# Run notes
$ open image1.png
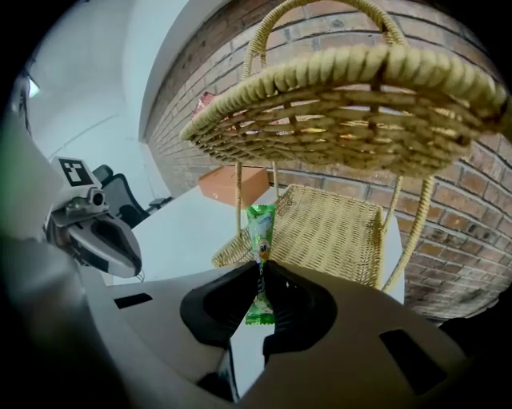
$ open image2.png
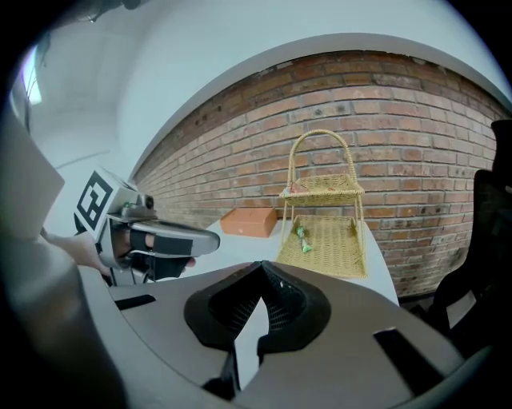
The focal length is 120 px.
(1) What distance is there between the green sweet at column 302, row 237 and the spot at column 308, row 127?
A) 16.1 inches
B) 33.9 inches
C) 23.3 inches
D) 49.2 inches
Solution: A
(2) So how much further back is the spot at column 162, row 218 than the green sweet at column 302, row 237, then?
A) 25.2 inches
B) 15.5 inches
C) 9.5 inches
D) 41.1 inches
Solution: D
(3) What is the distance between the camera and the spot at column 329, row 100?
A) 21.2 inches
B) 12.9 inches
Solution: B
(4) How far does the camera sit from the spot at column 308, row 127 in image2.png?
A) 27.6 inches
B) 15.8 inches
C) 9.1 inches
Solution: B
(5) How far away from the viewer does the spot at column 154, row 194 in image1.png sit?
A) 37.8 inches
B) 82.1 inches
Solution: B
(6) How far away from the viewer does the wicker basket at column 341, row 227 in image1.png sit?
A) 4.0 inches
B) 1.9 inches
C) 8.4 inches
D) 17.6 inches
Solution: C
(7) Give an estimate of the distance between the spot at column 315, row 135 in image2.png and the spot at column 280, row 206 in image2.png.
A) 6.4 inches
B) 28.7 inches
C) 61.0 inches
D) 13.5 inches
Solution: D
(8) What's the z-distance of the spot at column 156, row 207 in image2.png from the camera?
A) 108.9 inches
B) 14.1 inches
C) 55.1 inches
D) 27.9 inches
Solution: C
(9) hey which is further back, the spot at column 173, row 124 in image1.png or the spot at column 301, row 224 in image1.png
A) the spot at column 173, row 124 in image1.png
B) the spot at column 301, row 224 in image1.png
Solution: A
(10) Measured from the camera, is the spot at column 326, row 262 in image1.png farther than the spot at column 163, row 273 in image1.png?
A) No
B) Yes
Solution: A
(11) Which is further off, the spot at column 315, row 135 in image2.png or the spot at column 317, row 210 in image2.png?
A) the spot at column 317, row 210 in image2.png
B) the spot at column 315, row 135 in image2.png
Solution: A
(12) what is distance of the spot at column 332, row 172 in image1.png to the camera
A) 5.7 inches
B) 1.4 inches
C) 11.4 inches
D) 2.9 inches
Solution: C
